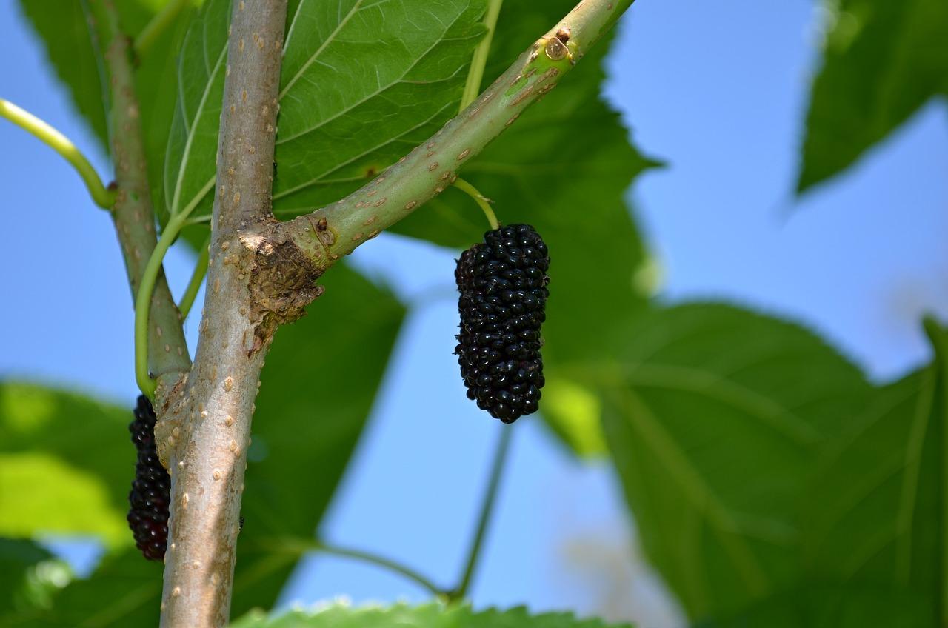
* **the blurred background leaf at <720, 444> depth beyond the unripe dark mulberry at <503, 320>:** 16.7 cm
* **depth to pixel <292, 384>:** 35.8 cm
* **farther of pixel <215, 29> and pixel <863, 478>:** pixel <863, 478>
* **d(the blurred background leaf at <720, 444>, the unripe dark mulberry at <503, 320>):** 18.0 cm
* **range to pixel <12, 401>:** 31.3 cm
